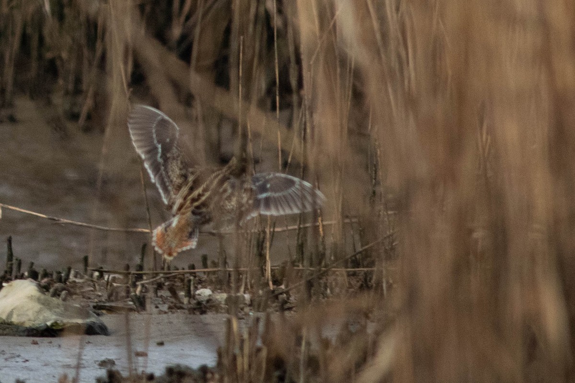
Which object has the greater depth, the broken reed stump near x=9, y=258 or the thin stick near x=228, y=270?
the broken reed stump
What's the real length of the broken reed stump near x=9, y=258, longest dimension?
approximately 0.07 meters
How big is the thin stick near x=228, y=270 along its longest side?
approximately 0.43 meters
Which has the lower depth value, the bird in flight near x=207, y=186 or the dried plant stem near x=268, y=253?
the dried plant stem
